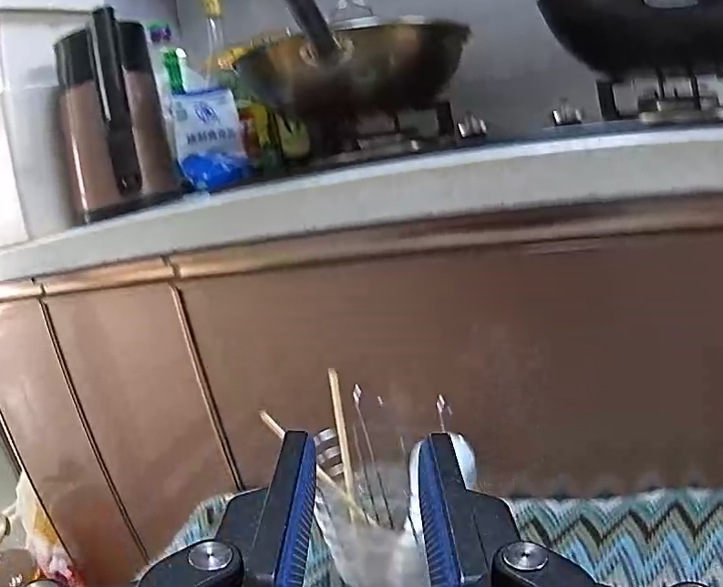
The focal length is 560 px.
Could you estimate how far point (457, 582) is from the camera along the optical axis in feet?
0.237

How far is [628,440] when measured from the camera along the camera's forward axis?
1.536ft

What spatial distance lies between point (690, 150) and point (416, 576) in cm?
39.6

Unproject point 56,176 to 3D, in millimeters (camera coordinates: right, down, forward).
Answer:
(-423, -164, 686)

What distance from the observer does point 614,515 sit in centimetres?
45.0

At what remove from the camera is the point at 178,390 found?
64.0 cm

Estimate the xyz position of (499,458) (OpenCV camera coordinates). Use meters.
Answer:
(0.134, 0.161, 0.520)

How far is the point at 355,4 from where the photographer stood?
0.736 meters

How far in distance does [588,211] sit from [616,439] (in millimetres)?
217

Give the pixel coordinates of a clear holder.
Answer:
(376, 549)

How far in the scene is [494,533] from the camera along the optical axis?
8.3 cm

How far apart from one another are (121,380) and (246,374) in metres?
0.206

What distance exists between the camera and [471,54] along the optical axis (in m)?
0.943

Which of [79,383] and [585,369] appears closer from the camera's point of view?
[585,369]

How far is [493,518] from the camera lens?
88 millimetres

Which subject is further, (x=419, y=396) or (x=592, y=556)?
(x=419, y=396)

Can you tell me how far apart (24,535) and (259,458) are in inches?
28.60

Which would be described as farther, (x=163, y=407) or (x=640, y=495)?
(x=163, y=407)
